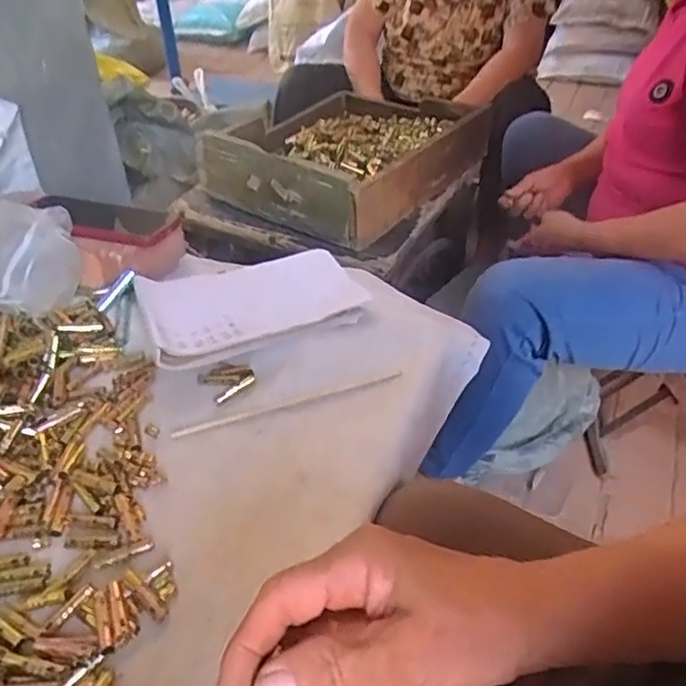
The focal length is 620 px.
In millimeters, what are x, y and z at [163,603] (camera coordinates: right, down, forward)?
(-111, 162, 385)

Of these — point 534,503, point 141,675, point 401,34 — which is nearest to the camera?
point 141,675

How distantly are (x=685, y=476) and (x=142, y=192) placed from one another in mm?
1209

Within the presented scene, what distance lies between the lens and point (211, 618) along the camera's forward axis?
1.233 feet

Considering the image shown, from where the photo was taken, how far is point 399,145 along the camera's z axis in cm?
115.7

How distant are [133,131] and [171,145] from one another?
0.102 metres

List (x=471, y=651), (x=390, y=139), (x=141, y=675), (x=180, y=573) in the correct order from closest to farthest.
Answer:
(x=471, y=651) < (x=141, y=675) < (x=180, y=573) < (x=390, y=139)

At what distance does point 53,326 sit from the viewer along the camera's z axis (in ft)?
1.976

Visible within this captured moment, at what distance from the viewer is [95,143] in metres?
0.862

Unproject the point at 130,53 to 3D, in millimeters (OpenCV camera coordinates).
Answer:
(-876, -1195, 2550)

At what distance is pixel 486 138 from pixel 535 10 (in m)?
0.323

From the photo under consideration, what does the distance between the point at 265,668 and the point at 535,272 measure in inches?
24.94

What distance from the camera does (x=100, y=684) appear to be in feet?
1.135

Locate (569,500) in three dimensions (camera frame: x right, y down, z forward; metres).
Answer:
(0.395, 0.274, 1.078)

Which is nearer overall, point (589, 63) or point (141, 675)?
point (141, 675)

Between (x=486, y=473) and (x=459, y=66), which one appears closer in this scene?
(x=486, y=473)

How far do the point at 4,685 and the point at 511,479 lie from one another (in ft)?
2.973

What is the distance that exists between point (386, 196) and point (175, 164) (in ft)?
2.326

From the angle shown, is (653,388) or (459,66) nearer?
(653,388)

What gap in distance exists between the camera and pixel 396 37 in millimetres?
1408

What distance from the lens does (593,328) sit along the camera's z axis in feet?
2.581

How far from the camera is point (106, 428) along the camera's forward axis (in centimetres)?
51.5

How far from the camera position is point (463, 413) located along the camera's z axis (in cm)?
83.6
